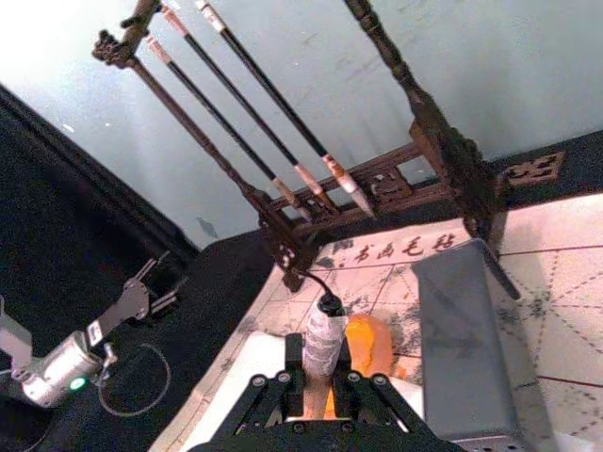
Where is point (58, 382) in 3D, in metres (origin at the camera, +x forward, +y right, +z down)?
(0.437, -0.286, 0.187)

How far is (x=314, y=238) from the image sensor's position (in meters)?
0.513

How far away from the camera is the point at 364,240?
1.503 ft

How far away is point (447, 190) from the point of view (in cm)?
29.1

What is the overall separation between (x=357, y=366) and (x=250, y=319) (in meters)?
0.255

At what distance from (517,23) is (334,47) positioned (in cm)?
17.5

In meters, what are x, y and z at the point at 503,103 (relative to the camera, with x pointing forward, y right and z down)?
(0.356, 0.198, -0.120)

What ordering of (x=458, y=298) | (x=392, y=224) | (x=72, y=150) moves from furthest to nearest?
(x=72, y=150) > (x=392, y=224) > (x=458, y=298)

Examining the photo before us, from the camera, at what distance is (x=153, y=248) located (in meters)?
1.008

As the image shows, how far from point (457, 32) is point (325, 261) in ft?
0.959

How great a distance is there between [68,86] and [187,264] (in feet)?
1.684

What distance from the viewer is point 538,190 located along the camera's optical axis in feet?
1.057

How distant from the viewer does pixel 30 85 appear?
2.705 ft

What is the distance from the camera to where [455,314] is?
0.207 metres

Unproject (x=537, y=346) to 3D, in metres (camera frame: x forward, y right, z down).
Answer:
(0.228, 0.148, 0.074)

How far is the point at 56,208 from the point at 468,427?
3.322 ft

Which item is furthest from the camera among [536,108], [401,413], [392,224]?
[392,224]

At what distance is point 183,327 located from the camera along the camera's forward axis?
69.2 cm

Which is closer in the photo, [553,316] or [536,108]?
[553,316]

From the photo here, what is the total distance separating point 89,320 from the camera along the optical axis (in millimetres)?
917

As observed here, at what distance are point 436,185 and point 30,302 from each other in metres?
0.939

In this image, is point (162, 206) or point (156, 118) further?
point (162, 206)

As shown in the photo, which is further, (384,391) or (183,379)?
(183,379)
